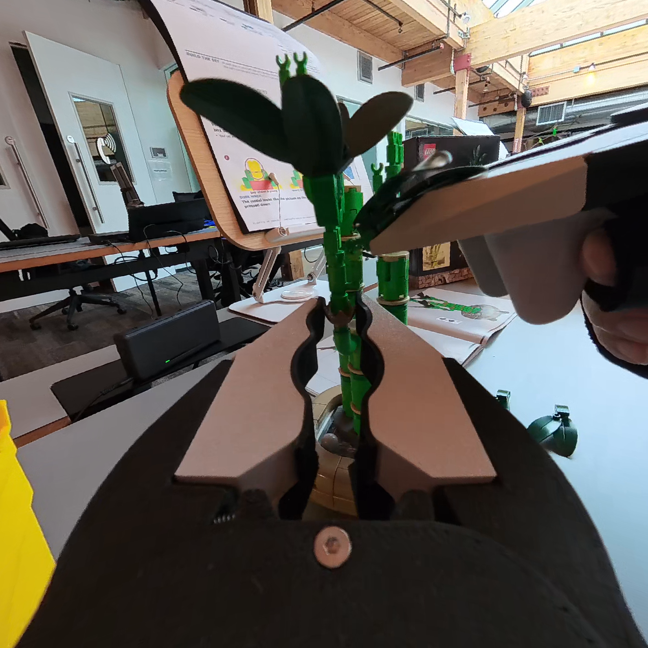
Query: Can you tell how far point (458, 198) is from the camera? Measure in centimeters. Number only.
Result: 9.9
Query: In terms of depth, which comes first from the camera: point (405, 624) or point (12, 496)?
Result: point (405, 624)
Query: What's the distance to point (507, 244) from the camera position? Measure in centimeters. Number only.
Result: 10.6
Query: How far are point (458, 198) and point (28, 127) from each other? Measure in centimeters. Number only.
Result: 472.4
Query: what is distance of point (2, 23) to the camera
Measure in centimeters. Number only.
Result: 306.1
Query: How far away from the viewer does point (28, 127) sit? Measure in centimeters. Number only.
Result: 330.9
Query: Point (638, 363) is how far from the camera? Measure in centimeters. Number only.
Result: 12.8
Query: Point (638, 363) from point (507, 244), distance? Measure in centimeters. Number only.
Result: 8.8
